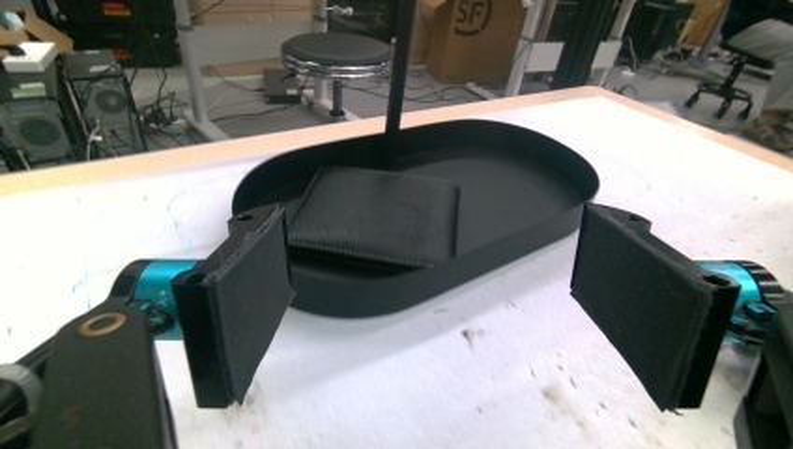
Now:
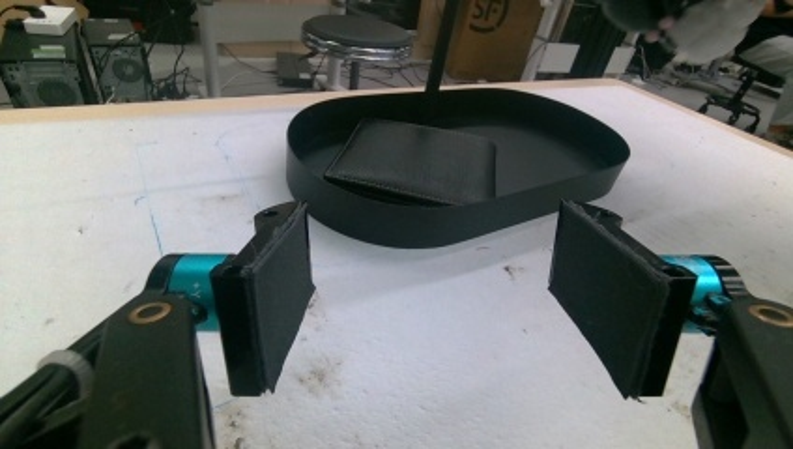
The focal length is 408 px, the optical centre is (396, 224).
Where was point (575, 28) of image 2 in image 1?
[561, 23]
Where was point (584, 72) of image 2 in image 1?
[569, 71]
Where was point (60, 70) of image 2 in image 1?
[41, 107]
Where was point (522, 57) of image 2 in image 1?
[509, 58]
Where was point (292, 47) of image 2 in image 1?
[278, 64]
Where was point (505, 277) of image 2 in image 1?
[463, 345]
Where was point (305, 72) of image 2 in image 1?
[292, 87]
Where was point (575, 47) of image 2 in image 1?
[560, 45]
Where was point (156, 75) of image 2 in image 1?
[142, 102]
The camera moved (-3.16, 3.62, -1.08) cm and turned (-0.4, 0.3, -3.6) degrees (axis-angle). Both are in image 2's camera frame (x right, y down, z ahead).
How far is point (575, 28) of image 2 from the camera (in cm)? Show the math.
Match in image 1: (561, 23)
Lens distortion: small
With the camera's turn undone = (561, 23) rotated by (0.4, -0.3, 3.6) degrees = (571, 31)
Disparity in x = 571 - 575 = -4 px, too small to triangulate
Depth by eye ~ 264.9 cm
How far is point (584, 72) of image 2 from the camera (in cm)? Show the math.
Match in image 1: (569, 71)
Lens distortion: small
With the camera's turn undone = (569, 71) rotated by (0.4, -0.3, 3.6) degrees = (576, 79)
Disparity in x = 576 - 584 = -8 px, too small to triangulate
Depth by eye ~ 135.6 cm
